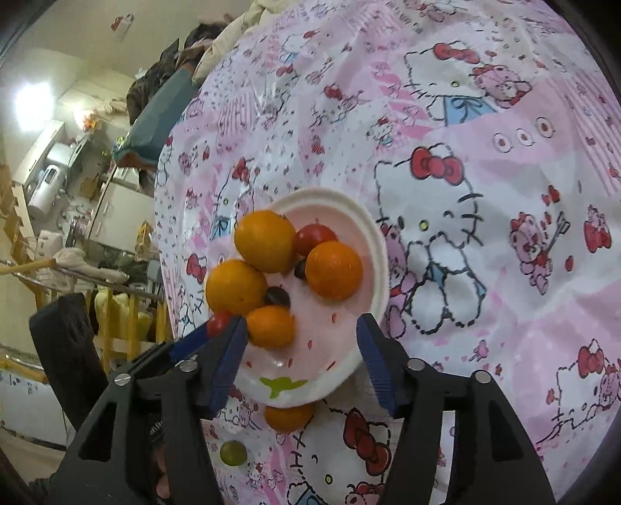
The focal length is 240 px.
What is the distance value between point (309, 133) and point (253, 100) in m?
0.25

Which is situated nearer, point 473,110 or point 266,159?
point 473,110

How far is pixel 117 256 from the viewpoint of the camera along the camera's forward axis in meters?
1.84

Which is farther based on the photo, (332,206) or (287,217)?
(287,217)

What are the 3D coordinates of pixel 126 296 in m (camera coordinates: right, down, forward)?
(-1.505, 0.321, 1.649)

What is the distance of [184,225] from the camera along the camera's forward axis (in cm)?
38.3

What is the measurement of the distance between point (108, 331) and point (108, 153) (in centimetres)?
217.0

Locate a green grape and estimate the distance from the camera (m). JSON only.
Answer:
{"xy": [233, 452], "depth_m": 0.190}

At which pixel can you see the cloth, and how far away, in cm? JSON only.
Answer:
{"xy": [484, 272], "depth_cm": 11.4}

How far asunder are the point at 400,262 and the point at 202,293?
0.867 ft

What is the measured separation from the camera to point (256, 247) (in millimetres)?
208

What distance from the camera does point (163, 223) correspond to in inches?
17.41

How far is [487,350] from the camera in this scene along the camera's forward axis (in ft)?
0.33

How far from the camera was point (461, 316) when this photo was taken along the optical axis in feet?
0.38

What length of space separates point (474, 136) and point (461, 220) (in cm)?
7.1

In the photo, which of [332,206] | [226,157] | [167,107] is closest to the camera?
[332,206]

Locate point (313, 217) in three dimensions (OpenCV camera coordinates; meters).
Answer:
(0.011, -0.039, 0.223)

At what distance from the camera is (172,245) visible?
17.46 inches

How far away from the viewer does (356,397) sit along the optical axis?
0.498 feet
